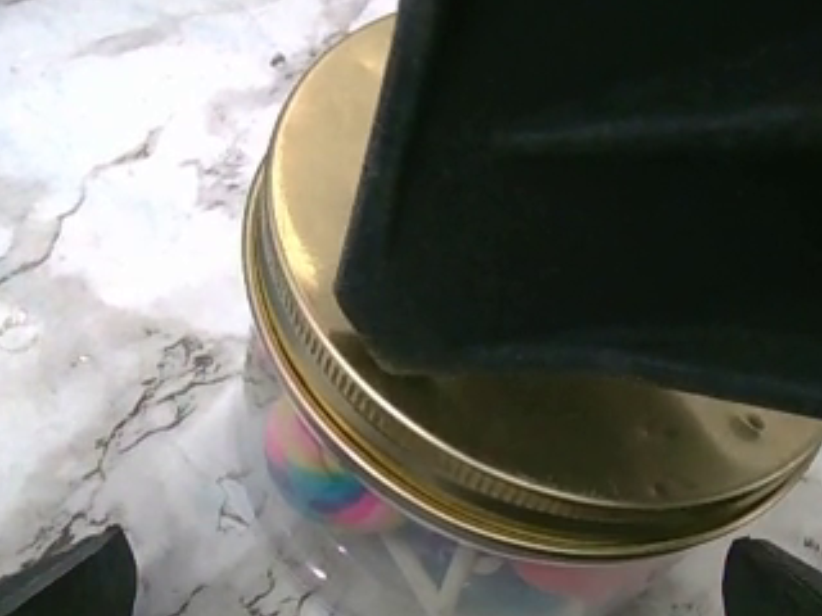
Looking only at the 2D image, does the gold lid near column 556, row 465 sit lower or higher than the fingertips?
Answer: higher
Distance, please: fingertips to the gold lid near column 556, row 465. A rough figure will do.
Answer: around 4 cm
